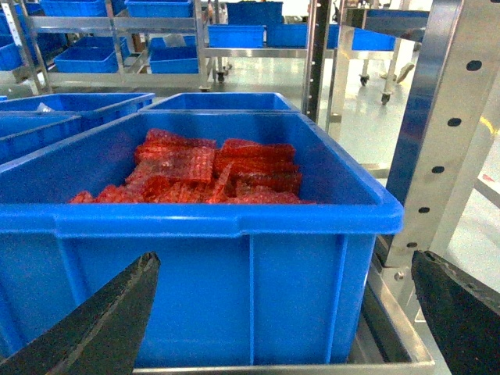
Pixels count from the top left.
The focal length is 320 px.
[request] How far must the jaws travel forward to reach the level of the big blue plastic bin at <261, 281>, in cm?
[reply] 9.2 cm.
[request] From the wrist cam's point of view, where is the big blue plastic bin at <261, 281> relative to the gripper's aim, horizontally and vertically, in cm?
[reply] Left 0.6 cm, down 10.1 cm.
